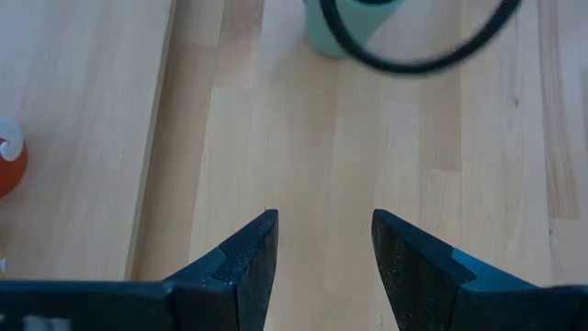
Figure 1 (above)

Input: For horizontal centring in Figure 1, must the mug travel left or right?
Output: right
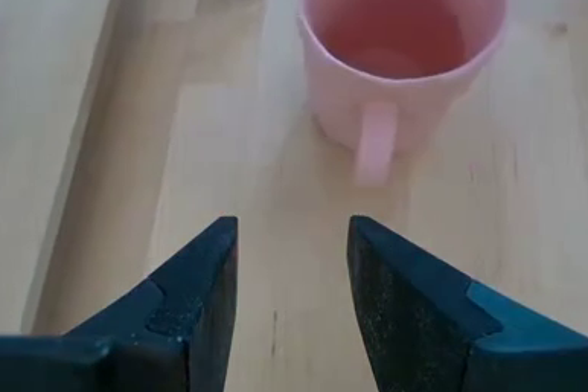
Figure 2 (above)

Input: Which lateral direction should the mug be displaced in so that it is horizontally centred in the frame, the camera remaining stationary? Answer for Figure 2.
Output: left
